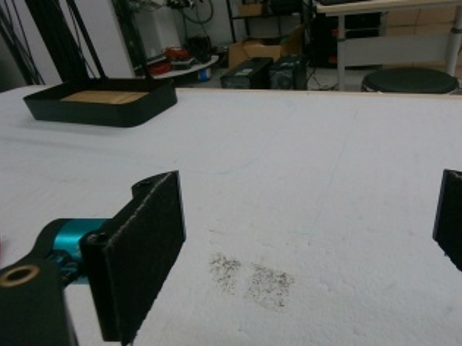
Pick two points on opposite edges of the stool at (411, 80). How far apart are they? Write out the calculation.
Physical size ~ 29.7 cm
Edge pixels: (363, 80), (456, 80)
Size in pixels = 456 - 363 = 93 px
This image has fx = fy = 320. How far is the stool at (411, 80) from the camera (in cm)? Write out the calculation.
Distance from the camera = focal length * physical size / size in pixels = 320 * 29.7 / 93 = 102.2 cm
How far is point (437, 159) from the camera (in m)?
0.253
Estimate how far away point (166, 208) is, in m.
0.091
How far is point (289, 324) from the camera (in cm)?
14.8
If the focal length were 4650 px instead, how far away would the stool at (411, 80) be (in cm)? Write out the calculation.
Distance from the camera = focal length * physical size / size in pixels = 4650 * 29.7 / 93 = 1485.0 cm
